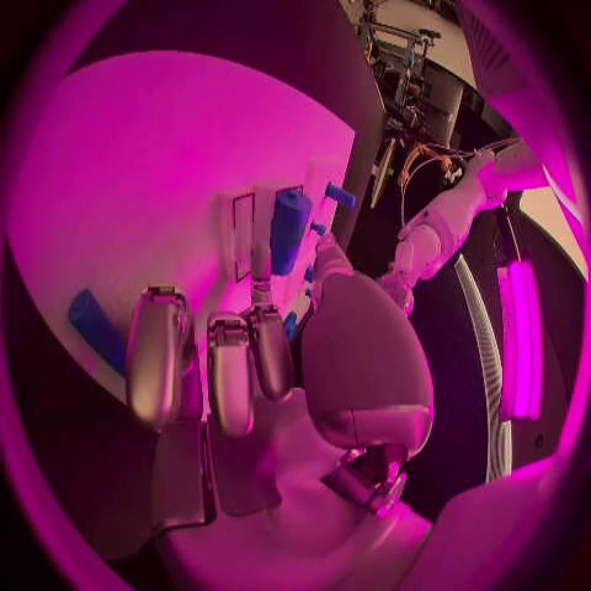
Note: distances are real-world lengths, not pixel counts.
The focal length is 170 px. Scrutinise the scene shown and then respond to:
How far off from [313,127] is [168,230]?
15.4 centimetres

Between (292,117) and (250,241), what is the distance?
0.09 meters

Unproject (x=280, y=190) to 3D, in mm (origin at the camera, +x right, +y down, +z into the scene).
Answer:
(-9, -62, 114)

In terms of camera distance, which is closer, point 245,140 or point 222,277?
point 245,140

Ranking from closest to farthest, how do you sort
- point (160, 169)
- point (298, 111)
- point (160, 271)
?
point (160, 169) < point (160, 271) < point (298, 111)

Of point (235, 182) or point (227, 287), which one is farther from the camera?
point (227, 287)

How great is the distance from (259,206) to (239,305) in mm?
87

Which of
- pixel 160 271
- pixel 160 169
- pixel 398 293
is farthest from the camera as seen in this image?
pixel 398 293

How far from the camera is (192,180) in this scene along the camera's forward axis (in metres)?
0.07

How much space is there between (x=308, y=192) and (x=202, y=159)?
0.13m

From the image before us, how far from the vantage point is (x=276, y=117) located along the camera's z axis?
0.10 metres

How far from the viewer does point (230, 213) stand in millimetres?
94

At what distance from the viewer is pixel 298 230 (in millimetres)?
125

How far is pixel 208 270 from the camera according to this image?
111 mm

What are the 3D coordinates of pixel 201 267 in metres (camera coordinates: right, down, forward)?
(-0.063, -0.015, 0.105)

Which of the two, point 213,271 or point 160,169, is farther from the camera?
point 213,271

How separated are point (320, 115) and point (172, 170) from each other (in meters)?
0.16

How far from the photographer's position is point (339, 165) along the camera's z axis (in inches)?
9.03

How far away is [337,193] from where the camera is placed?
0.20 metres

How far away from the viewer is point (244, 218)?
0.10 meters

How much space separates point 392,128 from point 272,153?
0.65m

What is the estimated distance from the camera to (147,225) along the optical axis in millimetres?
61

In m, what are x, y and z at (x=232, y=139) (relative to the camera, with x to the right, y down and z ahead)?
(-0.036, -0.075, 0.080)
